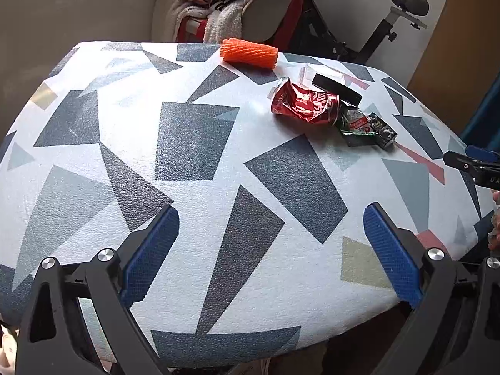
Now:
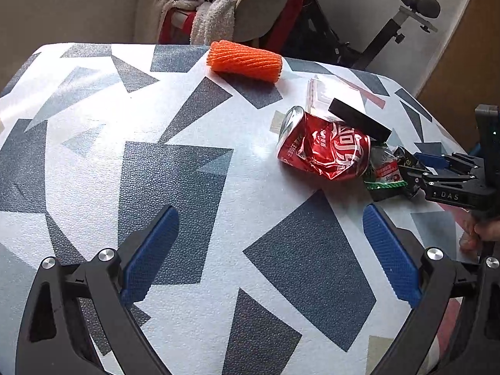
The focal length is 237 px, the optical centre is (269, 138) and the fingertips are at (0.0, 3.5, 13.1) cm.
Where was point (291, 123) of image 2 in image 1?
[279, 86]
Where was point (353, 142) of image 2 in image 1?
[325, 98]
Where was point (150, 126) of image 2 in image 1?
[180, 93]
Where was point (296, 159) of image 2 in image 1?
[282, 108]
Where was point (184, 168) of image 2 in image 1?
[205, 116]
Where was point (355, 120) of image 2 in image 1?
[334, 90]
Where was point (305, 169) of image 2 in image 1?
[289, 114]
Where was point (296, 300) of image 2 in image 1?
[282, 198]
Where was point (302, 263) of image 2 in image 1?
[288, 175]
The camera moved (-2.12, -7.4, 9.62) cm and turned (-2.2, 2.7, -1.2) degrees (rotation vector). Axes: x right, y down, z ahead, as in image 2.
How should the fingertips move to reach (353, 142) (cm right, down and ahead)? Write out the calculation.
In image 1: (325, 98)
Lens distortion: small
Corrected for the turn = (325, 98) rotated by (2.2, -2.7, 1.2) degrees = (315, 90)
Disparity in y = 90 - 142 = -52 px
Pixels from centre = 90 - 138 = -48 px
Depth = (focal length * move down - pixels from centre * move ahead) / disparity = (237 * (-7.4) - (-48) * 9.62) / (-52) = (-1753.8 - (-461.76)) / (-52) = -1292.04 / (-52) = 24.8 cm
Right of the camera ≈ 9.2 cm
Down from the camera ≈ 0.4 cm
Offset = (right, down, depth) - fingertips = (9.2, 0.4, 24.8) - (0.0, 3.5, 13.1) = (9.2, -3.1, 11.7) cm
Between the fingers? no
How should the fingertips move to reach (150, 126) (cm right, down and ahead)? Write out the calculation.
In image 1: (180, 93)
Lens distortion: too large to triangulate
Estimated depth ≈ 24.5 cm
Right of the camera ≈ -13.4 cm
Down from the camera ≈ -1.4 cm
Offset = (right, down, depth) - fingertips = (-13.4, -1.4, 24.5) - (0.0, 3.5, 13.1) = (-13.4, -4.9, 11.4) cm
Between the fingers? no
